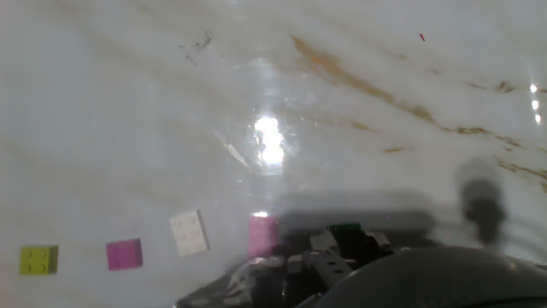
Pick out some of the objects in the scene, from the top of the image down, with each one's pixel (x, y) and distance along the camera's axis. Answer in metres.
1. magenta toy brick: [262, 227]; 0.221 m
2. white toy brick: [186, 228]; 0.219 m
3. magenta toy brick: [126, 254]; 0.219 m

